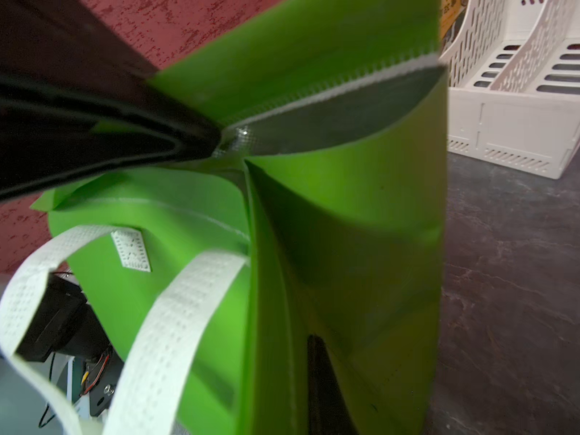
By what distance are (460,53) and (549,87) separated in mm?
123

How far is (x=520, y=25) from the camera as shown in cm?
36.7

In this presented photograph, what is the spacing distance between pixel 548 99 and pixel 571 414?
0.238 meters

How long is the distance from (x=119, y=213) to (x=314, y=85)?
113 mm

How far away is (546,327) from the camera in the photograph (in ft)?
0.629

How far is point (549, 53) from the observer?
0.319m

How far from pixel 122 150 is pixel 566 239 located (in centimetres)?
34.7

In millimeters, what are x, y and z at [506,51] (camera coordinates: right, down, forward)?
(360, -257, 377)

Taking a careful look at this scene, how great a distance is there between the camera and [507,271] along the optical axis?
0.737 ft

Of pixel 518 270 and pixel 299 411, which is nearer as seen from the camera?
pixel 299 411

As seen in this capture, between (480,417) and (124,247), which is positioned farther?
(480,417)

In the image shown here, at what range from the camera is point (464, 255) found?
0.816ft

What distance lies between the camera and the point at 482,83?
0.366 metres

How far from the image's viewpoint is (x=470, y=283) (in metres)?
0.233

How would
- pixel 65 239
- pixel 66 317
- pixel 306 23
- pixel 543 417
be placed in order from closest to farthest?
pixel 306 23 → pixel 65 239 → pixel 543 417 → pixel 66 317

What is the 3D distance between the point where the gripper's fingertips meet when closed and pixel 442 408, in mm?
183

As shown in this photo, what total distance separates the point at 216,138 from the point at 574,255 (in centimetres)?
31.6

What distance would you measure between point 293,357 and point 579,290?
0.277 m

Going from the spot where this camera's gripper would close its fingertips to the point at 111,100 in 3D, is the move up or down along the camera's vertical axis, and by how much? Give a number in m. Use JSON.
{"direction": "up", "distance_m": 0.075}

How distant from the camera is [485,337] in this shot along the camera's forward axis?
207 mm

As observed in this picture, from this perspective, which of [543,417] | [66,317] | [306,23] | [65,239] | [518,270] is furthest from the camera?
[66,317]

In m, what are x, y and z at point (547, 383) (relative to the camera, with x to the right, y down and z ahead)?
(0.197, 0.118, 0.176)

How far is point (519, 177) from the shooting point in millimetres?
266

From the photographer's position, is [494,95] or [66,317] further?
[66,317]

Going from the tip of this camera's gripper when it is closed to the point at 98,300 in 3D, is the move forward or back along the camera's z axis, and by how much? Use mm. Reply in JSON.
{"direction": "forward", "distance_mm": 76}

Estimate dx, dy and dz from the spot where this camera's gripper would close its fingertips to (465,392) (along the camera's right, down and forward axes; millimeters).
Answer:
(138, 85, 98)

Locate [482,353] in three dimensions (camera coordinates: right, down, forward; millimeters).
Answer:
(166, 109, 202)
